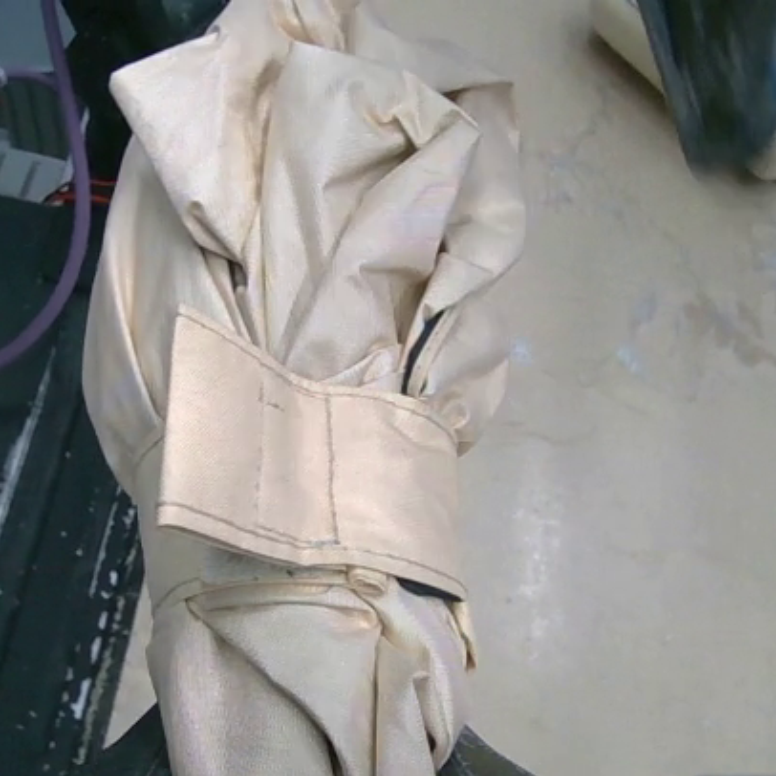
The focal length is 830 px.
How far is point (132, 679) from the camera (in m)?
0.389
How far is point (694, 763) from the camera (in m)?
0.418
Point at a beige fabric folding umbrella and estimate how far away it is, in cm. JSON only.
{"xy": [295, 343], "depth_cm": 11.8}
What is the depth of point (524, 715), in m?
0.413
